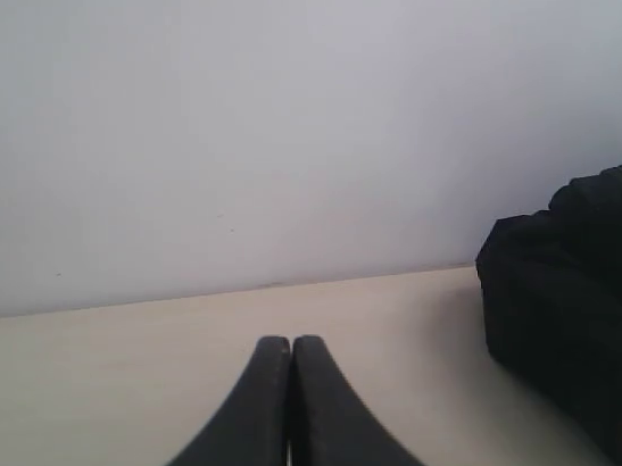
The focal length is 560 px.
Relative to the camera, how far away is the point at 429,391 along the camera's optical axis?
51.4cm

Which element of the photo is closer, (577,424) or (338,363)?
(577,424)

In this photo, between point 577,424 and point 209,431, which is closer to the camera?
point 209,431

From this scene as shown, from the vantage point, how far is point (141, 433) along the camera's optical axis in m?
0.458

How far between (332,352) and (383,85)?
30.9cm

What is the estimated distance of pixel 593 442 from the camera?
0.452 meters

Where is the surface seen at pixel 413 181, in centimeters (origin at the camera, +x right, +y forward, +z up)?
(13.1, 72.6, 6.7)

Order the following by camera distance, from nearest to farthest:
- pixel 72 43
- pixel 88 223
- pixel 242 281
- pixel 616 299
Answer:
1. pixel 616 299
2. pixel 72 43
3. pixel 88 223
4. pixel 242 281

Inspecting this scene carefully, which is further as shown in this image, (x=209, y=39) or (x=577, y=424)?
(x=209, y=39)

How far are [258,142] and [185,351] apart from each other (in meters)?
0.246

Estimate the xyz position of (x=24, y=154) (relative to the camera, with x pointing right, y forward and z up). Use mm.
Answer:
(-301, 580, 83)

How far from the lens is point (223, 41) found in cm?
57.8

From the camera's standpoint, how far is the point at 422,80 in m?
0.661

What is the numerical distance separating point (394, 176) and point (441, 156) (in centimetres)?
6.7

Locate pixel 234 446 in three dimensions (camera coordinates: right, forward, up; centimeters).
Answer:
(-1.0, 7.6, -2.9)

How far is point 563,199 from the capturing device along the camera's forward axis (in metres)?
0.503

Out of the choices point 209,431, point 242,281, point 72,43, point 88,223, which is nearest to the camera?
point 209,431

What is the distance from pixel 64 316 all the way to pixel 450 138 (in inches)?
20.19

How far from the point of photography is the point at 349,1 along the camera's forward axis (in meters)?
0.595

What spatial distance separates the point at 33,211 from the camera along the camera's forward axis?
2.006ft

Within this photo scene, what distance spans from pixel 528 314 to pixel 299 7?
37.4 centimetres

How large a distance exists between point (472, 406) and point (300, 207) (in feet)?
1.022

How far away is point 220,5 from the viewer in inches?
22.07
